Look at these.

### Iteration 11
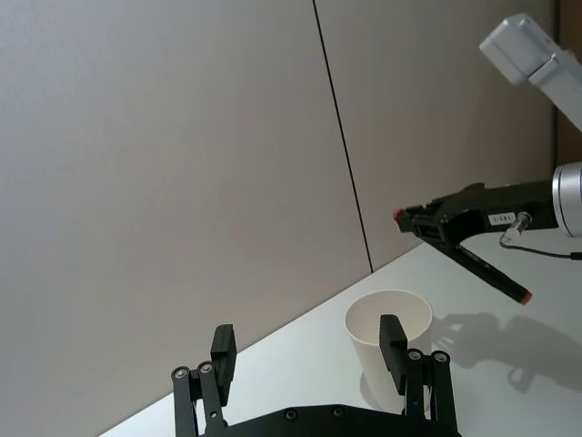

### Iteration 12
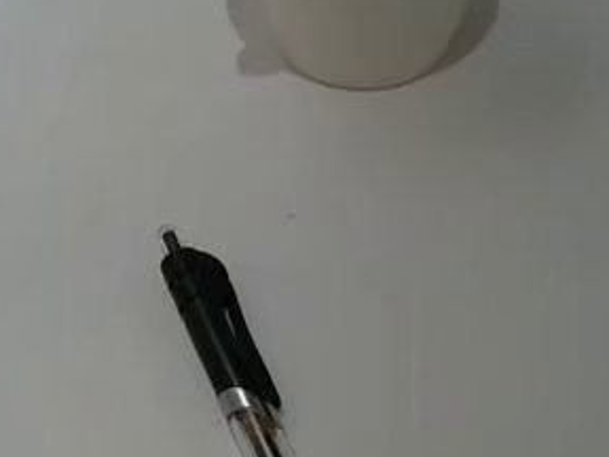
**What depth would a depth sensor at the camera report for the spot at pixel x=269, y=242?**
23.3 cm

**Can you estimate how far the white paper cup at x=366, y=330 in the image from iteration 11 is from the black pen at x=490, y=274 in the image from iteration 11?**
14.4 cm

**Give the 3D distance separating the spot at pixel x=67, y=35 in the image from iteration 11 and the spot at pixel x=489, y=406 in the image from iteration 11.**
57.7 cm

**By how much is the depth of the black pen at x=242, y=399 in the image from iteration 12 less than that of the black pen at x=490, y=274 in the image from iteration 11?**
11.2 cm

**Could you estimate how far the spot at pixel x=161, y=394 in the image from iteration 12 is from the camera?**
20.8 cm

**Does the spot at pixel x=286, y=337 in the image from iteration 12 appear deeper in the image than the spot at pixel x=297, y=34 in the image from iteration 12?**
No

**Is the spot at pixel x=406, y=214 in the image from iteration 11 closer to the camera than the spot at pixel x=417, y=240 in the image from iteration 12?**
No

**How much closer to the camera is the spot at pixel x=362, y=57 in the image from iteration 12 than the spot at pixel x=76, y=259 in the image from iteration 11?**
15.8 cm

